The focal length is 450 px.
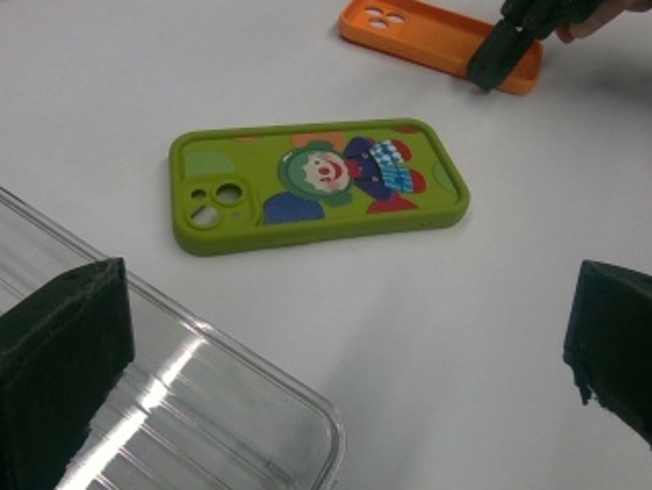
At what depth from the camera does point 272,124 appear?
0.882ft

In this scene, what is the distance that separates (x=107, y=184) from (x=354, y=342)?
0.148 meters

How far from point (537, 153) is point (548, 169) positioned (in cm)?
1.5

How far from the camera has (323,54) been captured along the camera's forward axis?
0.325m

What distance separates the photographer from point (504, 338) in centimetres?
20.0

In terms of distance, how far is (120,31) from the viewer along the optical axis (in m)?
0.312

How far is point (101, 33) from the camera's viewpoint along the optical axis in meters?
0.308

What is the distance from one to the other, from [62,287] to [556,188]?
0.268 m

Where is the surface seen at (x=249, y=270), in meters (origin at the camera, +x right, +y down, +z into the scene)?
(-0.035, 0.012, 0.203)

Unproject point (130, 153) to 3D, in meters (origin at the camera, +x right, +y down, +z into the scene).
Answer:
(-0.107, -0.050, 0.239)

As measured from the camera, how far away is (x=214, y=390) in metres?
0.168

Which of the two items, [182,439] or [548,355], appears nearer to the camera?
[182,439]

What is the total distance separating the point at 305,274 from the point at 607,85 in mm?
300

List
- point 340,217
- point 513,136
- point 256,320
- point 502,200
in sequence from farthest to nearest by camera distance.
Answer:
point 513,136 → point 502,200 → point 340,217 → point 256,320

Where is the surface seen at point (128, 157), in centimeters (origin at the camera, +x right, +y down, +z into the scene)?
(-10.8, -4.8, 23.8)

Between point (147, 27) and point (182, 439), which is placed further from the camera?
point (147, 27)

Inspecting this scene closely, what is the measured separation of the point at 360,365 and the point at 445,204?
0.096 meters

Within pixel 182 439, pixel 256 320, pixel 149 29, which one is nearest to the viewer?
pixel 182 439

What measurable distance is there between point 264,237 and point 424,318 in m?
0.081

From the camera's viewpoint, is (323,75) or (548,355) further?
(323,75)

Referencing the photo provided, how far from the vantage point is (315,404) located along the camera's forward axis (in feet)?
0.558

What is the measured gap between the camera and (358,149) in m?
0.248

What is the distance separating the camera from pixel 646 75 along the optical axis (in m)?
0.367
